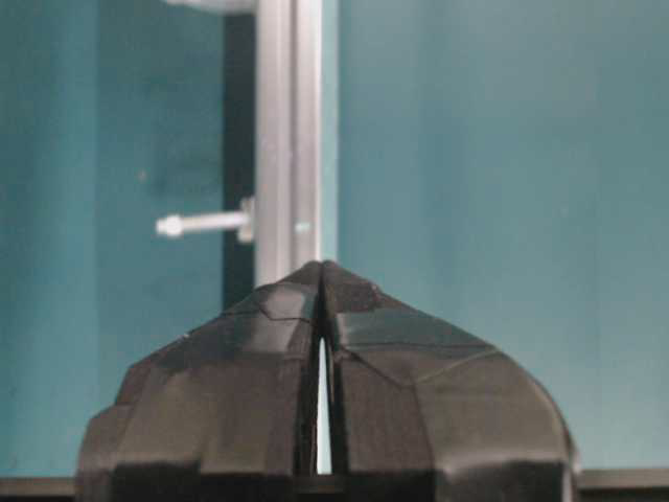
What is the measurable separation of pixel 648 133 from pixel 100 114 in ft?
0.998

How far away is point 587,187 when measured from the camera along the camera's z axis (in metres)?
0.369

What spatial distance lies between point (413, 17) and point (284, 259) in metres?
0.162

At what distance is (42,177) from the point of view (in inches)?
14.20

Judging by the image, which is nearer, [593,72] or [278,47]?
[278,47]

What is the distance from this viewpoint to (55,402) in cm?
35.7

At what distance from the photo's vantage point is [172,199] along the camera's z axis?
1.188 feet

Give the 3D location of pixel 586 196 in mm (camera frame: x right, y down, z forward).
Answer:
(147, -28, 369)

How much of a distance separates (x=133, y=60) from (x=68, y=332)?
152 millimetres

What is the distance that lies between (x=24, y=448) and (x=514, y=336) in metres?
0.272

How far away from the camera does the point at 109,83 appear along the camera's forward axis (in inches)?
14.30

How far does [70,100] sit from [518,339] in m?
0.278

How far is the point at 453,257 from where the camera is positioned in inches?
14.43

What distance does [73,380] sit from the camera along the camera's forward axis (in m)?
0.358

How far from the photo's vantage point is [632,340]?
36.7 centimetres

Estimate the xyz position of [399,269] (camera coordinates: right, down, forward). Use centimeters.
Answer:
(4.3, 1.2, 36.6)

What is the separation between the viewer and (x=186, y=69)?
36.5cm

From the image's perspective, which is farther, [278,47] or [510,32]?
[510,32]

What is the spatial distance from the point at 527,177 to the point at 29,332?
0.285m

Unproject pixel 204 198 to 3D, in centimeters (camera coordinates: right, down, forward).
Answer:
(-6.4, -2.7, 36.3)
